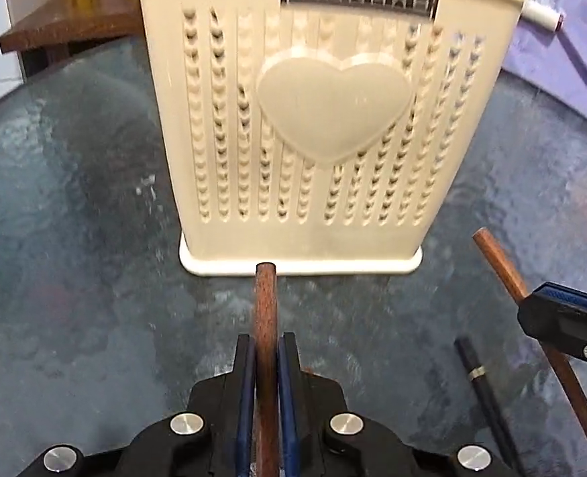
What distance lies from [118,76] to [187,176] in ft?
0.966

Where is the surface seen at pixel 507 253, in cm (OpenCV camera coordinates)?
(14.1, 1.0, 24.5)

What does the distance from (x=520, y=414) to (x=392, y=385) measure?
0.231ft

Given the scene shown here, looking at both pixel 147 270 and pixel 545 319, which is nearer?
pixel 545 319

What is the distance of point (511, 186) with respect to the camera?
0.980ft

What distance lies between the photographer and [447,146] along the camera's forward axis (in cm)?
16.5

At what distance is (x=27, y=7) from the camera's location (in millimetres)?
608

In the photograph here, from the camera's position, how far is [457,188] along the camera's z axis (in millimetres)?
287

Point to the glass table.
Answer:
(15, 257)

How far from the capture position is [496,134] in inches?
14.08

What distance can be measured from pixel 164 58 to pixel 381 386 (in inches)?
6.38

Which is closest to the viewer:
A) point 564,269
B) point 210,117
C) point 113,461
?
point 113,461

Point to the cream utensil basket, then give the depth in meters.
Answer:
(323, 110), 0.145 meters

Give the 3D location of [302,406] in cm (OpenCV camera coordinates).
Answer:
(0.2, 3.7, 8.6)

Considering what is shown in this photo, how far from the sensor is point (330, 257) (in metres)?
0.214

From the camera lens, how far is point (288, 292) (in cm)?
21.0

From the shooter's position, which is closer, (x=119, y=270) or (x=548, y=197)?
(x=119, y=270)

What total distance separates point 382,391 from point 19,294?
0.643 ft

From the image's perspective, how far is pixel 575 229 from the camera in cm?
27.1
